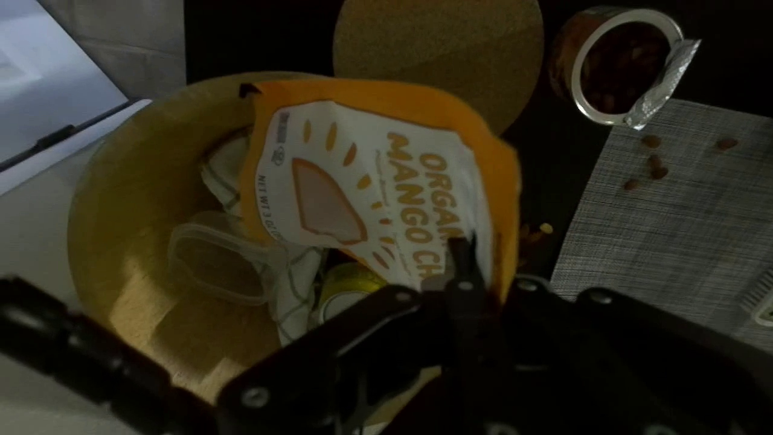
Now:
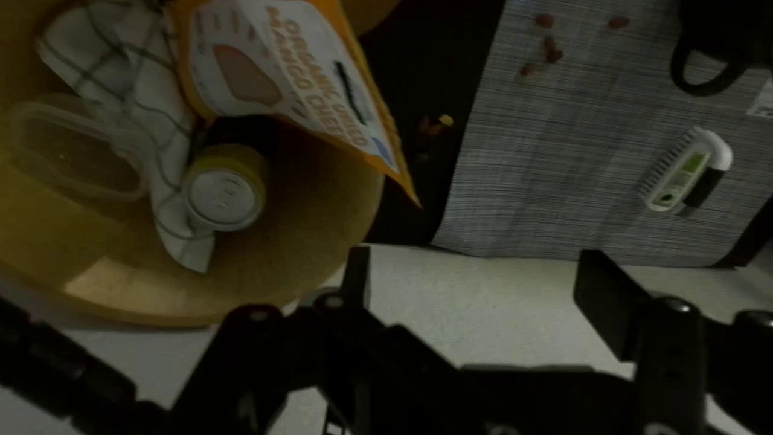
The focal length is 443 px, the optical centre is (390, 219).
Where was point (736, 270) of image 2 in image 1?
out of view
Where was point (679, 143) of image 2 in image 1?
out of view
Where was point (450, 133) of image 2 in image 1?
[549, 241]
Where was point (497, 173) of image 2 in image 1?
[593, 280]
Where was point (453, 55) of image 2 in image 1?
[558, 170]
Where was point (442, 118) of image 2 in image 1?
[542, 227]
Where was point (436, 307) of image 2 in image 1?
hidden
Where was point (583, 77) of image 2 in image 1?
[687, 191]
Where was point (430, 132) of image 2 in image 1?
[530, 239]
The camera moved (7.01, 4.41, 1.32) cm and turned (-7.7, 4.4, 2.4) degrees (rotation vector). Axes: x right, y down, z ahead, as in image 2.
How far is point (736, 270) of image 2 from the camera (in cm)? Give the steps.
Match in image 1: out of view, so can't triangulate
Depth by eye ≈ 68.2 cm
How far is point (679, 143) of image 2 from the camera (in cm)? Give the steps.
Match in image 1: out of view, so can't triangulate
Depth by eye ≈ 52.2 cm
